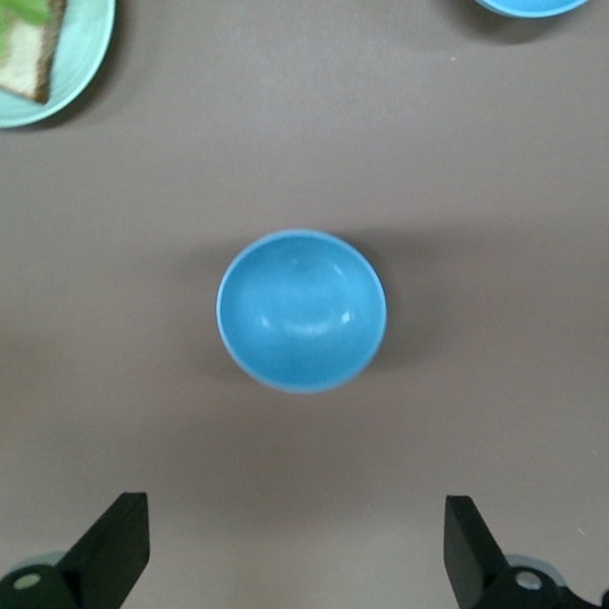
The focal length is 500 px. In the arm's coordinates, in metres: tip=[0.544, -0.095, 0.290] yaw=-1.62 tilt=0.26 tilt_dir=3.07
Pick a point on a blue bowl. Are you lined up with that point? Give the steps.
Blue bowl: at (302, 305)
Spot straight below the gripper: (319, 278)
Gap right in the picture ≈ -0.015 m
Gap up in the picture ≈ -0.024 m
Picture right, in the arm's axes = (cos(yaw), sin(yaw)) = (cos(-1.62), sin(-1.62)) = (-0.049, -0.999)
Picture up, in the arm's axes = (-sin(yaw), cos(yaw)) = (0.999, -0.049)
Move = gap right * picture right + gap up * picture up = -0.015 * (-0.049, -0.999) + (-0.024) * (0.999, -0.049) = (-0.023, 0.016) m
Goal = tip + move = (0.544, -0.095) + (-0.023, 0.016) = (0.521, -0.079) m
Distance to move = sqrt((-0.023)^2 + 0.016^2) = 0.028 m
Lined up (within 0.02 m)? 0.028 >= 0.02, so no
